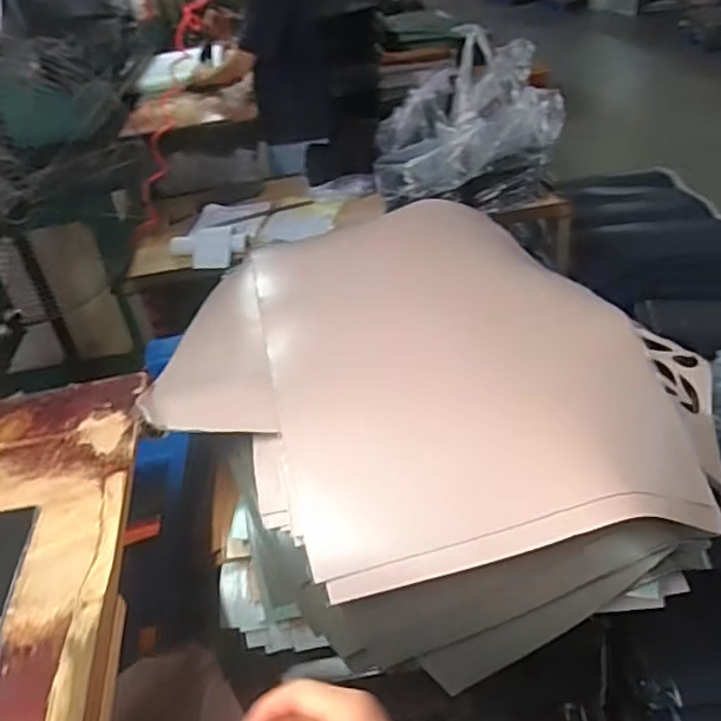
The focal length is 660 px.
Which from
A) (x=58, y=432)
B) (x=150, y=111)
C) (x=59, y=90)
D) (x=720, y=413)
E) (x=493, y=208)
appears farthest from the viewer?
(x=150, y=111)

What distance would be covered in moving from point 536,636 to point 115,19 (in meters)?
1.631

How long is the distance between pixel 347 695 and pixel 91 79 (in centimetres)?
153.3

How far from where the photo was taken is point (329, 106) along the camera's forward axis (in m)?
2.486

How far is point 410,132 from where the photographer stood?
1858 mm

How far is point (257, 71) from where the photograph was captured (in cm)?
213.8

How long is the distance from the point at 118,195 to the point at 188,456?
1030 mm

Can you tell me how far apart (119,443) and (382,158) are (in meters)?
1.208

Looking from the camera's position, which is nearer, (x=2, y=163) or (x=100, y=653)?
(x=100, y=653)

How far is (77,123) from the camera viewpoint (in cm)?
155.0

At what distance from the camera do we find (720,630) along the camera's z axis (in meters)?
1.269

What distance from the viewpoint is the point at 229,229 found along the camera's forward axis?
179.6cm

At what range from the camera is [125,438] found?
86.2 cm

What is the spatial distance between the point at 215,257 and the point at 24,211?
460 mm

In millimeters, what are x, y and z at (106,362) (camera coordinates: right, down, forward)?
(-789, 8, 2033)

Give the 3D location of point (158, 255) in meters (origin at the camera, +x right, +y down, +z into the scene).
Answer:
(-0.553, -0.287, 1.793)

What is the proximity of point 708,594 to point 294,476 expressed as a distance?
926 mm

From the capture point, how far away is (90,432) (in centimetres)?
88.2

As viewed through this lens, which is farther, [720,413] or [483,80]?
[483,80]

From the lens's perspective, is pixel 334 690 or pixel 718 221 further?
pixel 718 221

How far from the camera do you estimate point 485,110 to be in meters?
1.924

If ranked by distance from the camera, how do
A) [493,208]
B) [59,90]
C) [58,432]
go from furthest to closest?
[493,208]
[59,90]
[58,432]

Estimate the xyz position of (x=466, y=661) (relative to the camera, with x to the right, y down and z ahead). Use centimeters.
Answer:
(13.9, 39.5, 86.6)
